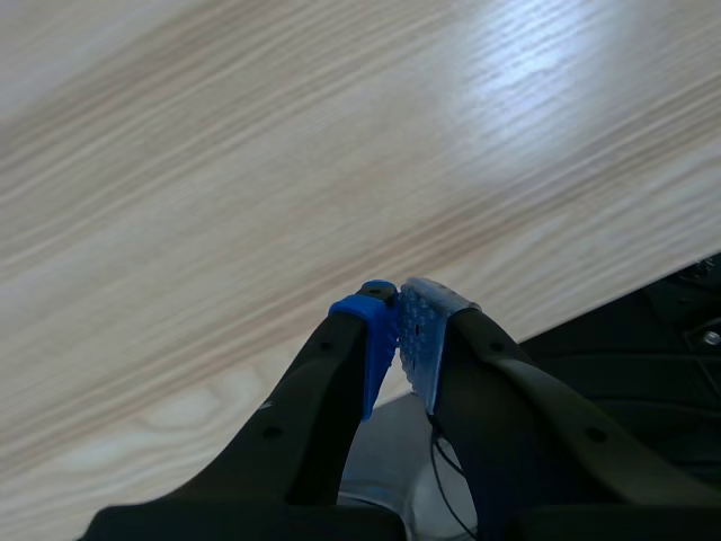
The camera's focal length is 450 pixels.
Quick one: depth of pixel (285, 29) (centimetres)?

Roughly 19.3 centimetres.

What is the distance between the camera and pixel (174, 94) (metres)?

Somewhere near 0.201 metres.

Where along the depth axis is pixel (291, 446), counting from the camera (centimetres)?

Pixel (291, 446) sits about 6.4 centimetres away.

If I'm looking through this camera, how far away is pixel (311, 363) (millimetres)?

Estimated at 84 millimetres.

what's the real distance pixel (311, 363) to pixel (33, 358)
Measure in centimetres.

Looks like 18.4 centimetres.

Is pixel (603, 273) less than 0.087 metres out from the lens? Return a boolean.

false

